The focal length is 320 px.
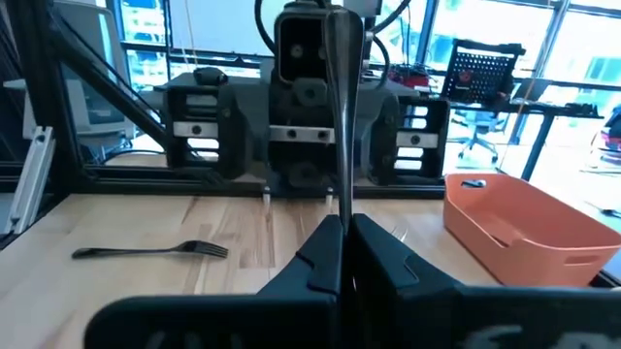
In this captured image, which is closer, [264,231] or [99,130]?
[264,231]

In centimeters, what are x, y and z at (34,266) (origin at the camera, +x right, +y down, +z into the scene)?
(-31.2, 10.1, 34.3)

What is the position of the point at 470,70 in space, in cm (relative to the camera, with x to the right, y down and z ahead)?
(104.2, -70.8, 210.5)

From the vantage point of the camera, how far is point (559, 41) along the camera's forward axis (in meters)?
3.755

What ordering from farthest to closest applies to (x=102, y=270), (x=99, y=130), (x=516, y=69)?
(x=516, y=69) > (x=99, y=130) > (x=102, y=270)

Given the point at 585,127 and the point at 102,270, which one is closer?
the point at 102,270

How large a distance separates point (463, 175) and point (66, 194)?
0.634 m

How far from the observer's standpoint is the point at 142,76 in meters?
3.154

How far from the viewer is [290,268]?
0.067 metres

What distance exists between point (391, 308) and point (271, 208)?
0.456 meters

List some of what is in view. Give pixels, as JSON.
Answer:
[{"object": "broad handle", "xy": [344, 145]}]

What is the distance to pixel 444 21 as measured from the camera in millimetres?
3415

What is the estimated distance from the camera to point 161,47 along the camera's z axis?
3.060 metres

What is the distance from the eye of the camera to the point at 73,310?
296 millimetres

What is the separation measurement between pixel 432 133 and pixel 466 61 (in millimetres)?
2203

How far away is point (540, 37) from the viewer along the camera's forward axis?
3.637 metres

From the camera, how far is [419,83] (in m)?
2.445

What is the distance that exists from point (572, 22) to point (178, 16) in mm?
4380
